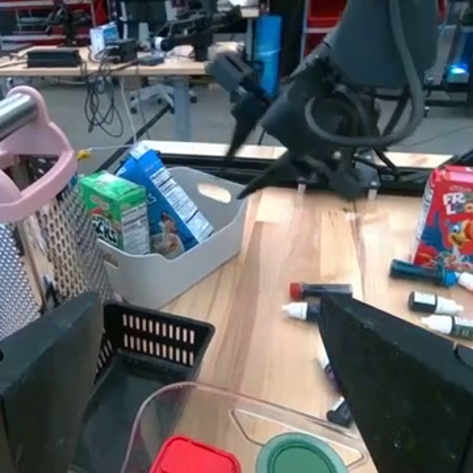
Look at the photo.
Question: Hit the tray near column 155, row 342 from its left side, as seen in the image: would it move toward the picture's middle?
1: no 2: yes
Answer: 2

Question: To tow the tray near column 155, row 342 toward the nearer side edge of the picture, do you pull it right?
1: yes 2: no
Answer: 2

